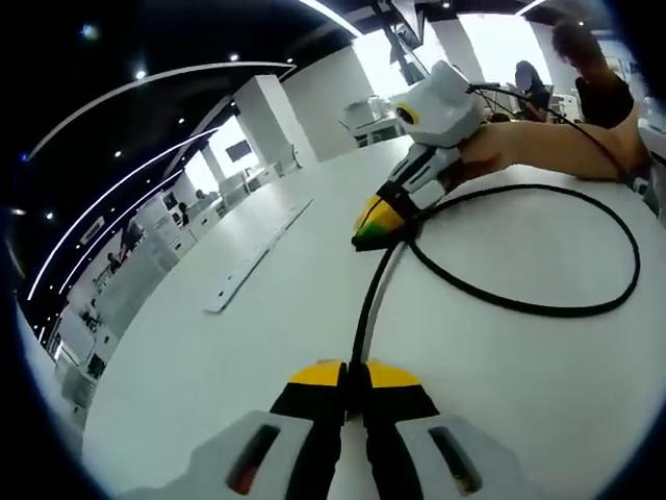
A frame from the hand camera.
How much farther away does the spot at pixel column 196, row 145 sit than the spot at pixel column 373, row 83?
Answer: About 140 centimetres
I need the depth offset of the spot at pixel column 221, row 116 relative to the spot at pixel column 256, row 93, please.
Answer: About 135 centimetres
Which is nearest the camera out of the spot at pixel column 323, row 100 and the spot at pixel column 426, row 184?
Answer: The spot at pixel column 426, row 184
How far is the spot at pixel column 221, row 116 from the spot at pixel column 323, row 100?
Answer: About 293 centimetres
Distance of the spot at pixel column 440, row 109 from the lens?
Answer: About 15 centimetres
